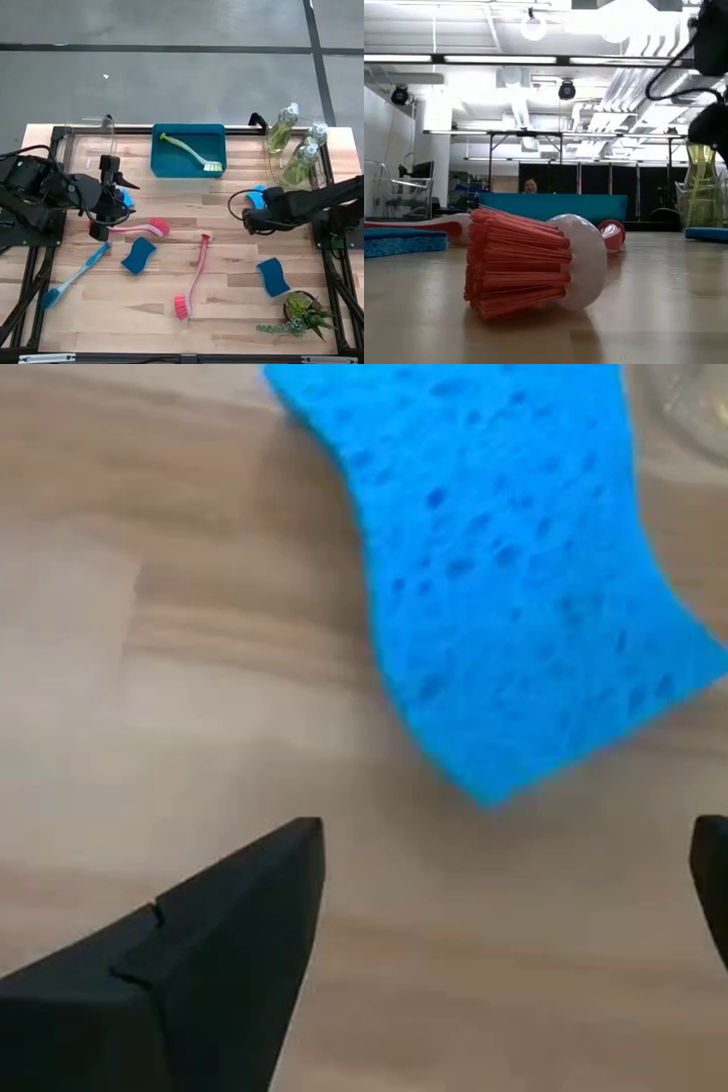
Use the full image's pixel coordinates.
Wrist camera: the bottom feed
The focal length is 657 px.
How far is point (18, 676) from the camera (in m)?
0.152
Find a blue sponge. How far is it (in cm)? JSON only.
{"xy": [506, 567], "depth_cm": 14.3}
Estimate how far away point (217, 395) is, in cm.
15.4
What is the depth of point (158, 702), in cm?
15.4
